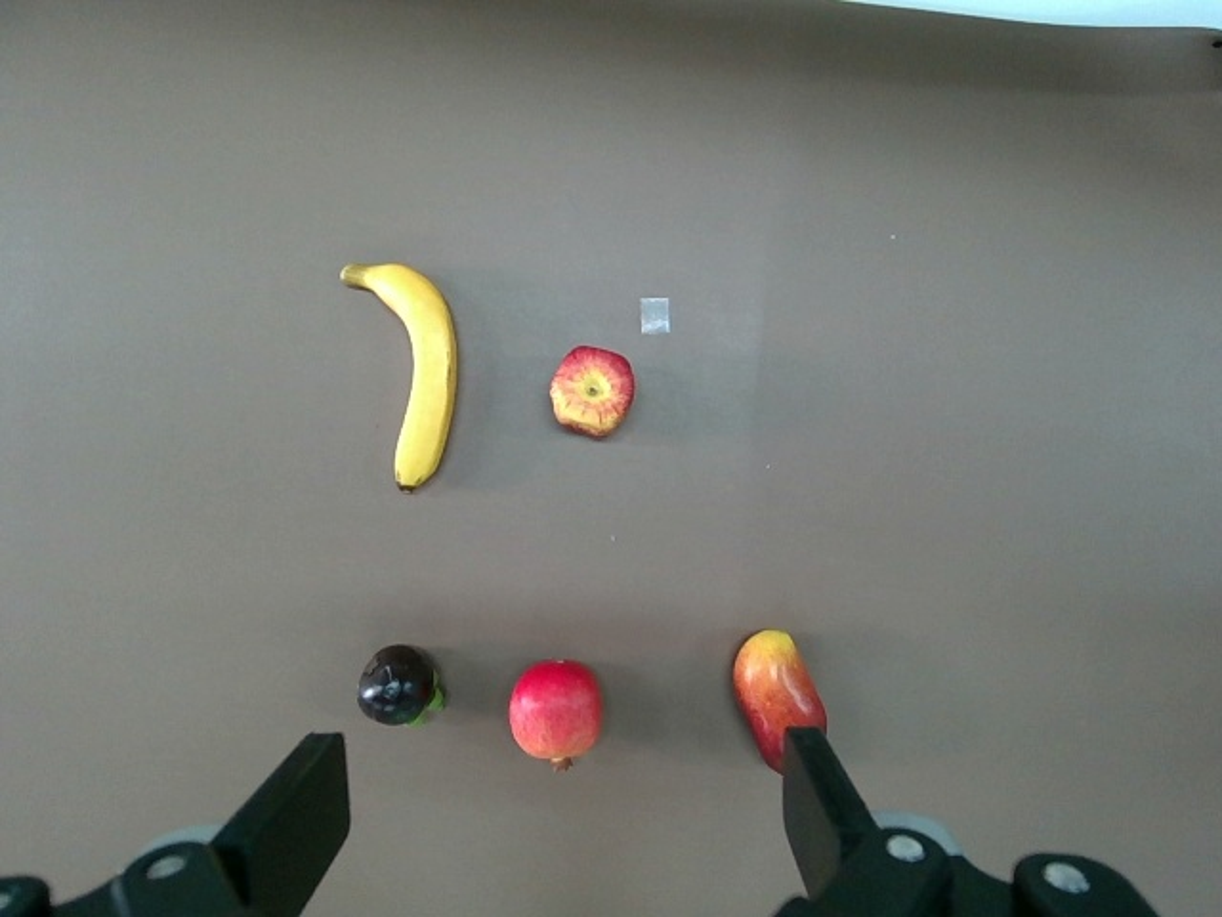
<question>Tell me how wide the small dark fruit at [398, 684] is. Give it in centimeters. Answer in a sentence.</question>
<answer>A grasp on the small dark fruit at [398, 684] requires a jaw opening of about 6.6 cm.</answer>
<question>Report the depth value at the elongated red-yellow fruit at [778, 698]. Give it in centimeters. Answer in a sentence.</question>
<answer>Along the camera's viewing axis, the elongated red-yellow fruit at [778, 698] is 59.1 cm out.</answer>
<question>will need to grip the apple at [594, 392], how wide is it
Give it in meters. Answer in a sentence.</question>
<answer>The real width of the apple at [594, 392] is roughly 0.064 m.</answer>
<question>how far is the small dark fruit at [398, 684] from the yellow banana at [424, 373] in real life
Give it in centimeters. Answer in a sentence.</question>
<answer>The segment joining the yellow banana at [424, 373] and the small dark fruit at [398, 684] has a length of 24.7 cm.</answer>
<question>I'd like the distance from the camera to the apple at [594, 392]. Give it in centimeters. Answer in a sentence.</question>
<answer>Seen from the camera, the apple at [594, 392] lies at a depth of 57.3 cm.</answer>
